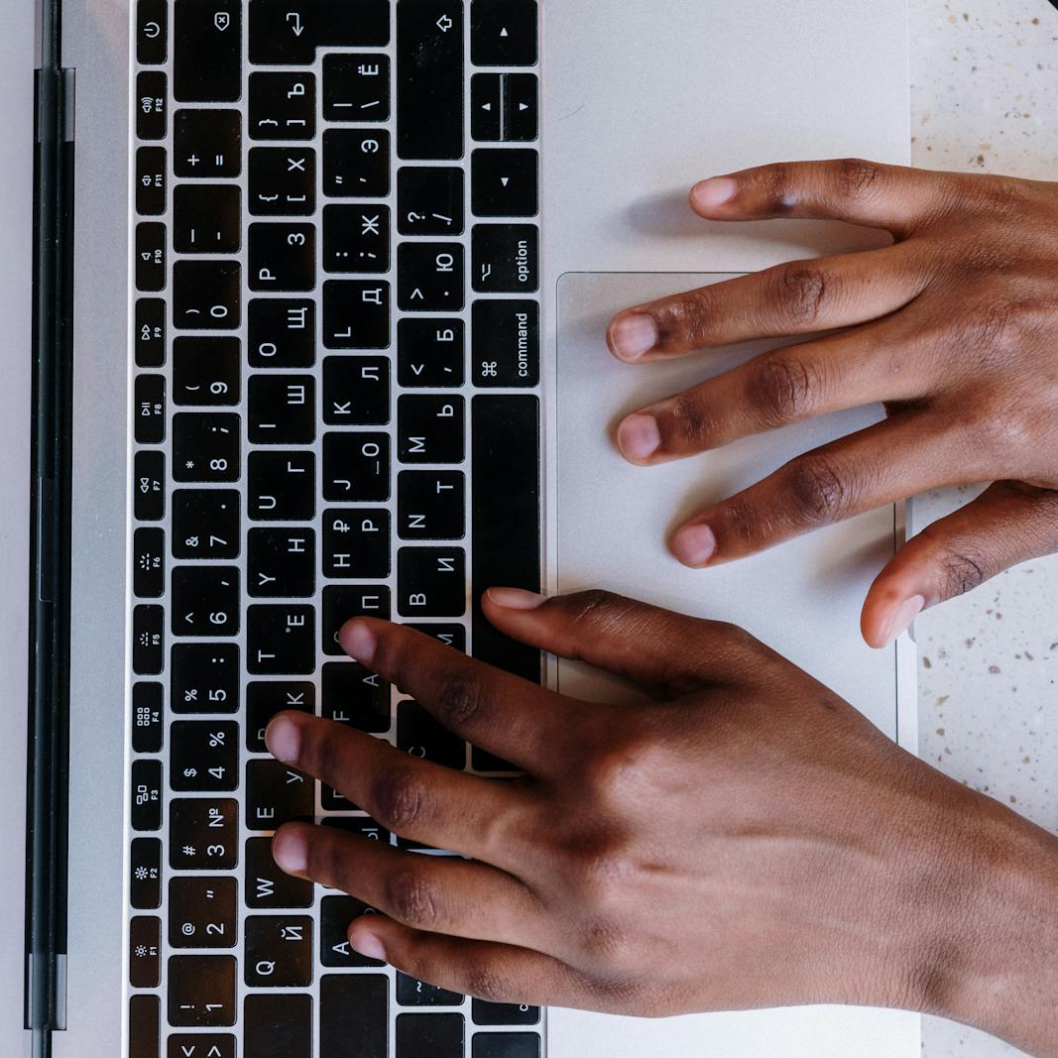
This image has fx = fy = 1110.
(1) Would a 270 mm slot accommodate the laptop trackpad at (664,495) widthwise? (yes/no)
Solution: Yes
